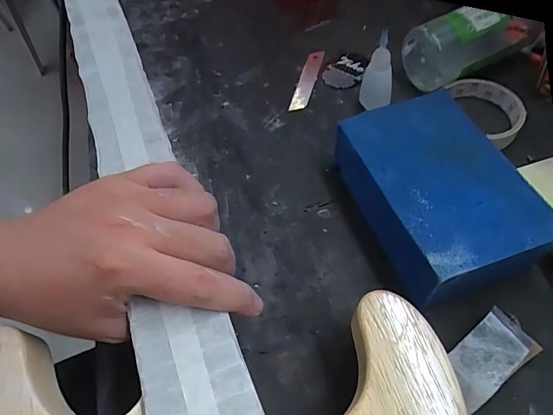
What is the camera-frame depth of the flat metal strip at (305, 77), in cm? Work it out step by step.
Edge pixels: (318, 51), (295, 110)
Real span across the line of sight ≈ 7.1 cm
Span in pixels = √((318 - 295)² + (110 - 51)²) = 63 px
Focal length ≈ 400 px
Distance = focal length · real span / span in pixels = 400 · 7.1 / 63 = 45.1 cm
